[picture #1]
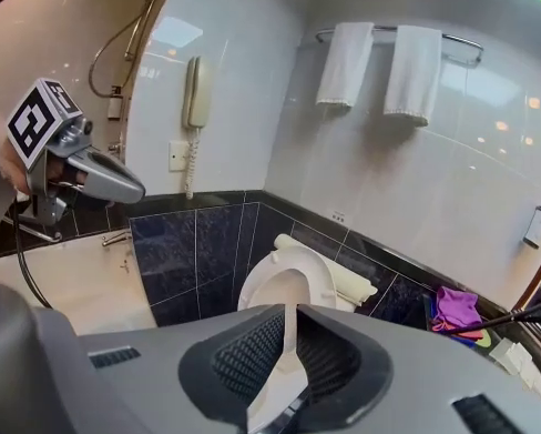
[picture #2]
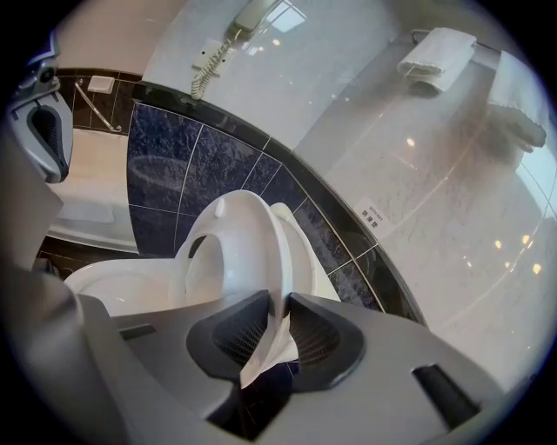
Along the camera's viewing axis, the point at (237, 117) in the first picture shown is 575 millimetres out.
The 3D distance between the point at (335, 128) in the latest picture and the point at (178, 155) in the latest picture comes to 531 millimetres.
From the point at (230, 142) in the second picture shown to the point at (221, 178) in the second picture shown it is 148 millimetres.
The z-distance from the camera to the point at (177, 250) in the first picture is 619 millimetres.
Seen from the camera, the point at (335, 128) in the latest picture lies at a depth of 352 millimetres.
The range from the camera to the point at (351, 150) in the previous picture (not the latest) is 520 millimetres.
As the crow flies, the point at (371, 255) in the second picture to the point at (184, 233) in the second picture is 810 millimetres.
